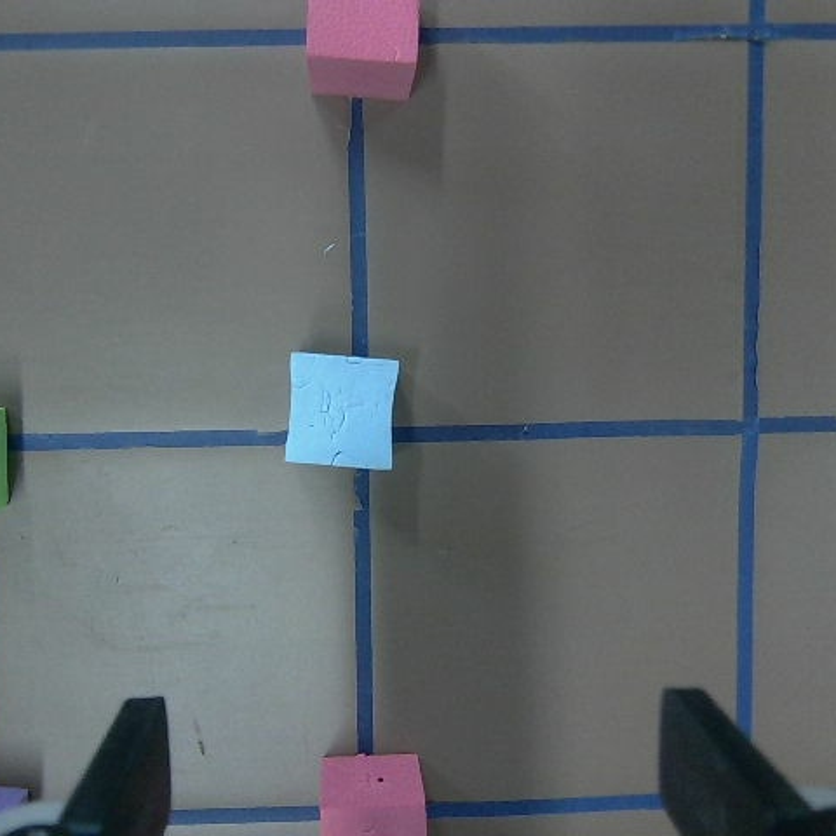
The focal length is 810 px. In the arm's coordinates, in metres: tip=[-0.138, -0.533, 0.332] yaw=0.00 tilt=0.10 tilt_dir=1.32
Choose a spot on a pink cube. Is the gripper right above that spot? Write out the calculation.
Pink cube: at (363, 42)
Where the gripper would land: (357, 506)
Gap right in the picture: about 0.007 m
Gap up in the picture: about 0.258 m
Picture right, in the arm's axes = (cos(yaw), sin(yaw)) = (cos(0.00), sin(0.00)) = (1.000, 0.000)
Picture up, in the arm's axes = (-sin(yaw), cos(yaw)) = (0.000, 1.000)
Move = gap right * picture right + gap up * picture up = 0.007 * (1.000, 0.000) + 0.258 * (0.000, 1.000) = (0.007, 0.258) m
New position = tip + move = (-0.138, -0.533) + (0.007, 0.258) = (-0.131, -0.275) m
Distance to move = sqrt(0.007^2 + 0.258^2) = 0.258 m
Lined up (within 0.02 m)? 0.258 >= 0.02, so no
